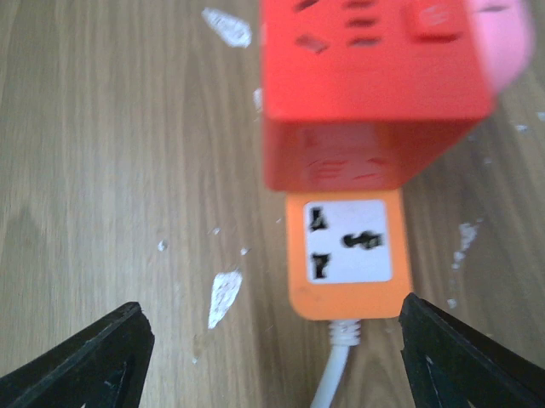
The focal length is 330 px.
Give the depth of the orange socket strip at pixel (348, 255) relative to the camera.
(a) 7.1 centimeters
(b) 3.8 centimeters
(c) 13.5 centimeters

c

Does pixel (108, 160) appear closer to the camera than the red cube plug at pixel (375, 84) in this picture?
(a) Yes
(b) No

b

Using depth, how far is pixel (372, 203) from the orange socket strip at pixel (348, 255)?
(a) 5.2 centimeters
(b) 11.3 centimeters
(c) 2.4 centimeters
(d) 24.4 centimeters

c

